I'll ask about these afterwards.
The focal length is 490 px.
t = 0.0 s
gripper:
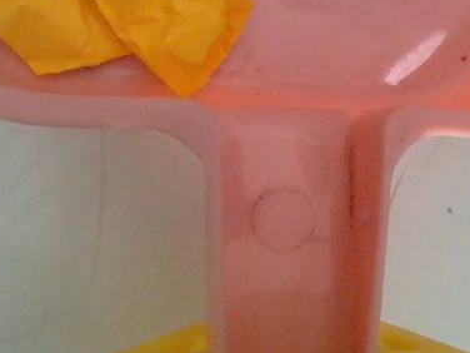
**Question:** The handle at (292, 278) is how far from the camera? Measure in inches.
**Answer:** 2.9 inches

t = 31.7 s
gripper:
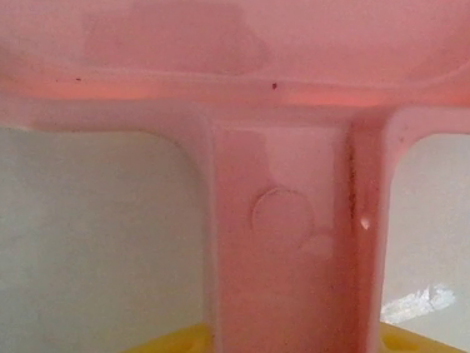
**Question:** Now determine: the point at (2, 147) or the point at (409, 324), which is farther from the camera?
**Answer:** The point at (409, 324)

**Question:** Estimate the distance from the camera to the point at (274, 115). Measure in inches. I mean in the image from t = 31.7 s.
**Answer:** 2.7 inches

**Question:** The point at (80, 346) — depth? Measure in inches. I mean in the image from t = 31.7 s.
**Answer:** 3.7 inches

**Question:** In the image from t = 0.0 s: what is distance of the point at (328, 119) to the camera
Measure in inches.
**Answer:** 2.8 inches

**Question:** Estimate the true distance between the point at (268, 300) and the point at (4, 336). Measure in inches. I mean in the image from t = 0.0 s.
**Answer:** 2.1 inches

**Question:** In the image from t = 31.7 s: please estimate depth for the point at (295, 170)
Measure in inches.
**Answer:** 2.7 inches

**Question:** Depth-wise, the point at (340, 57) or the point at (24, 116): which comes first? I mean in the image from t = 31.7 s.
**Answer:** The point at (24, 116)

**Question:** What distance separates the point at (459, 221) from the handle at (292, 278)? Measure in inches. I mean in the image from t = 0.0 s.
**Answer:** 2.4 inches

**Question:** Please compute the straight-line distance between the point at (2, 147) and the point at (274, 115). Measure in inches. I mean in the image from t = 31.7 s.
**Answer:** 2.0 inches

